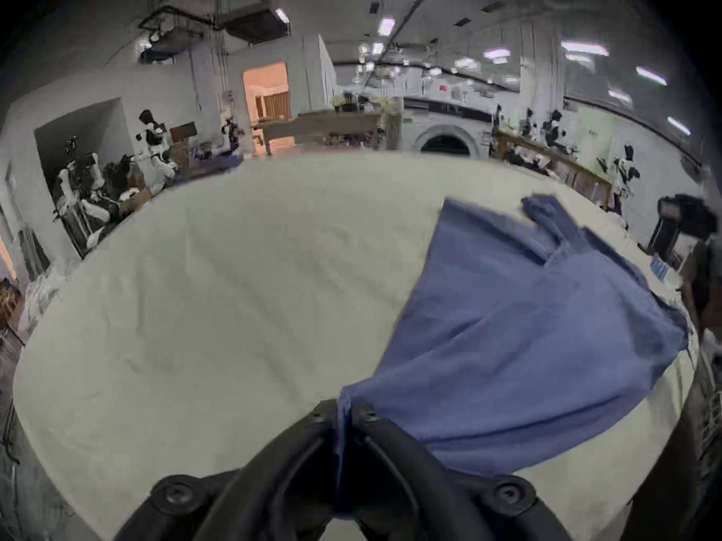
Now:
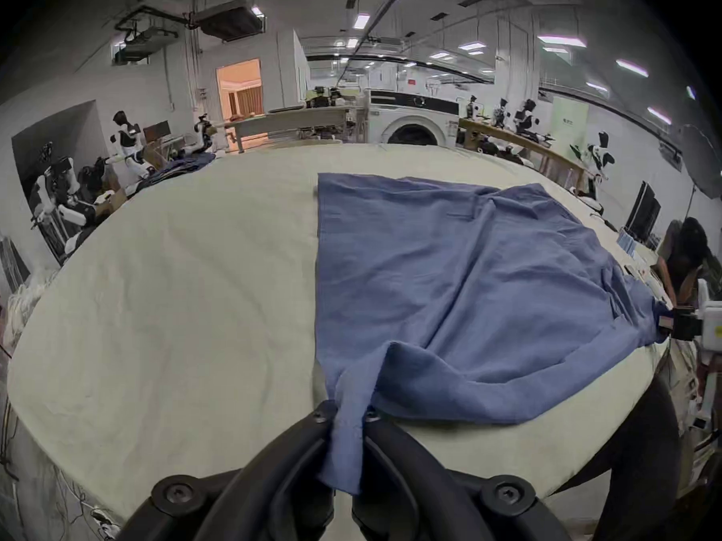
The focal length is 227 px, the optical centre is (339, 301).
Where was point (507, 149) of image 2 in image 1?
[534, 162]
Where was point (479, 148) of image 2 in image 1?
[506, 159]
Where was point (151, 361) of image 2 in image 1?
[165, 411]
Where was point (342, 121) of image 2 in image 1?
[373, 127]
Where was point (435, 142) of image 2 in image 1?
[467, 152]
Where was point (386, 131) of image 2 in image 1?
[419, 140]
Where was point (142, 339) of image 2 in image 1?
[155, 379]
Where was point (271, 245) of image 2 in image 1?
[312, 271]
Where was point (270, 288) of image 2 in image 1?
[313, 331]
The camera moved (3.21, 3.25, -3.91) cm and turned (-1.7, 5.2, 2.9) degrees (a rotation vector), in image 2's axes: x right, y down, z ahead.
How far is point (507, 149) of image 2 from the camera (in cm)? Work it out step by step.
Match in image 1: (534, 162)
Lens distortion: too large to triangulate
Depth by eye ≈ 281.8 cm
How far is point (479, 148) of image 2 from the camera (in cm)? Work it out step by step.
Match in image 1: (506, 159)
Lens distortion: too large to triangulate
Depth by eye ≈ 381.9 cm
